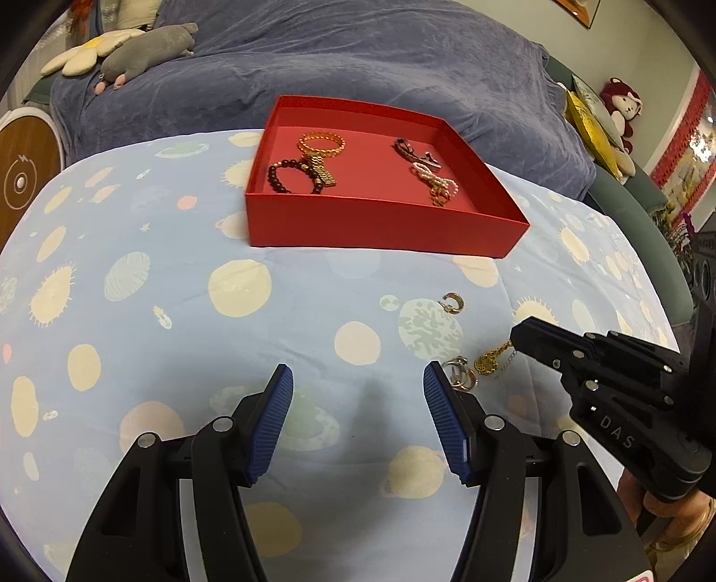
Prompt: Need depth of the surface at <573, 423> from the camera.
Response: ~17 cm

Prompt: between the patterned bedspread near <134, 314> and the surface at <204, 180> which is further from camera
Response: the surface at <204, 180>

Prompt: distance from camera to the surface at <151, 304>?
Response: ~15 cm

Prompt: Give me the depth of the surface at <351, 180>.
Response: ~27 cm

Prompt: Range to the surface at <239, 470>?
Response: ~6 cm

Prompt: Identify the one closer to the camera: the surface at <305, 222> or the surface at <483, 425>.
Response: the surface at <483, 425>

Prompt: Judging from the image, how far is the surface at <351, 180> from the patterned bedspread near <134, 314>?
Response: ~24 cm

